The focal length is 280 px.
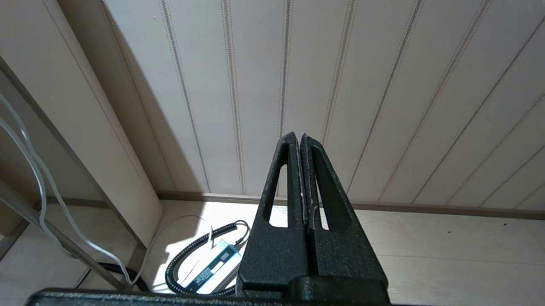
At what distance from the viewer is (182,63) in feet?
1.60

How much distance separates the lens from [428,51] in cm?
42.4

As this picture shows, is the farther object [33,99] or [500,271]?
[500,271]

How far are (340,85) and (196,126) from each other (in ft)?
1.03

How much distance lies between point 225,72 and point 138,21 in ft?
0.52

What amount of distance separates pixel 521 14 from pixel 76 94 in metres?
0.67

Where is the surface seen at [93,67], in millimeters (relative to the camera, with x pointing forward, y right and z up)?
(513, -341, 162)

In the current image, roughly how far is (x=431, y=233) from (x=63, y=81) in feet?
2.75

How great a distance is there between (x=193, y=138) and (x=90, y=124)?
0.20m

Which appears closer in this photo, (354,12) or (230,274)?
(354,12)

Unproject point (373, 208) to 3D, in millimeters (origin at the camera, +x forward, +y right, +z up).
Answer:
(759, 270, -152)

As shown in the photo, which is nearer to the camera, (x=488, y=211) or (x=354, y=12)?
(x=354, y=12)

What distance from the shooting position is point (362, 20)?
1.314 ft

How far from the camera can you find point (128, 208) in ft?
2.00

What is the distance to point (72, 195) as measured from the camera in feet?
2.54

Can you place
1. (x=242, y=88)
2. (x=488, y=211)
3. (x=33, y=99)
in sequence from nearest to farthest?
1. (x=33, y=99)
2. (x=242, y=88)
3. (x=488, y=211)

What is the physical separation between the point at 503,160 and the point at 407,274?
1.068 feet

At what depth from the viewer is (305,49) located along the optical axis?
441 millimetres

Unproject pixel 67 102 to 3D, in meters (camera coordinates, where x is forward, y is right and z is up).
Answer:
(0.425, -0.323, 0.079)

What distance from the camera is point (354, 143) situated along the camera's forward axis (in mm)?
583

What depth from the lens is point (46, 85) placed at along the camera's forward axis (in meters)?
0.39

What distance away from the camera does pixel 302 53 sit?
17.60 inches

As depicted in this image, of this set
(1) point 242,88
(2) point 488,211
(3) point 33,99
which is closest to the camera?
(3) point 33,99
